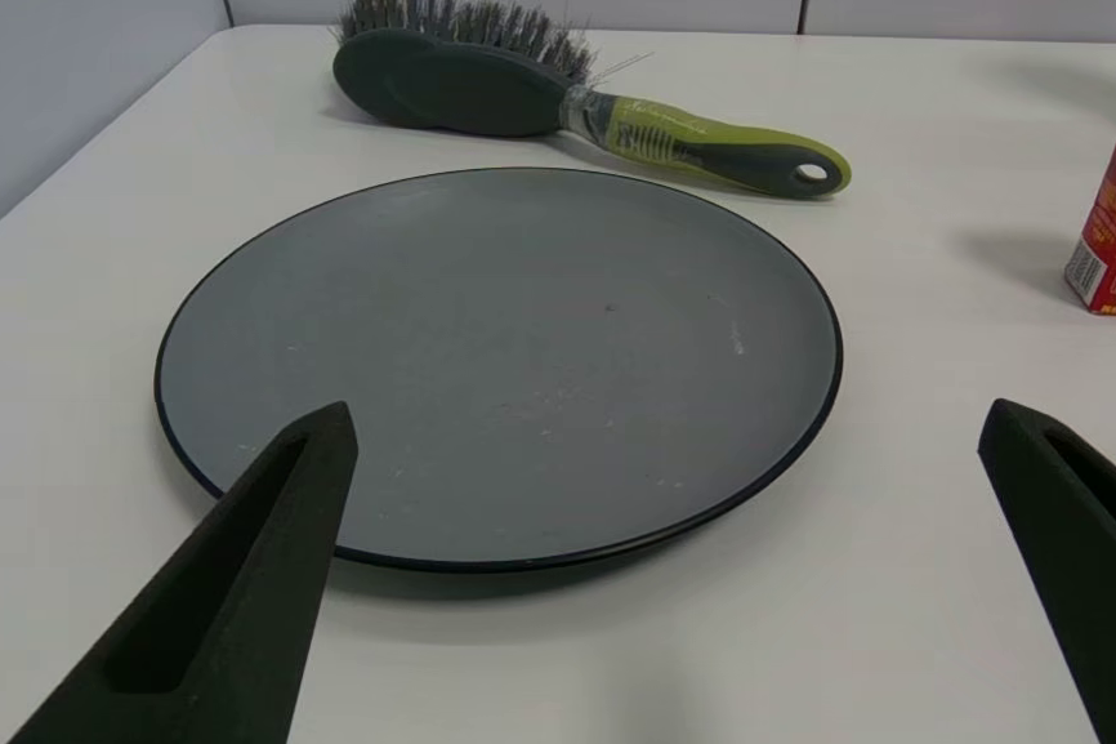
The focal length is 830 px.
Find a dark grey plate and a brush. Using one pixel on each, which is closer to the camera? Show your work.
Dark grey plate: at (501, 351), depth ≈ 29.2 cm
Brush: at (579, 107), depth ≈ 41.5 cm
Compare the depths: 29.2 < 41.5
Answer: dark grey plate
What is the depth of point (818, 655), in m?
0.209
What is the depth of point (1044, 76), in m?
0.532
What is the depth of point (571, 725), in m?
0.194
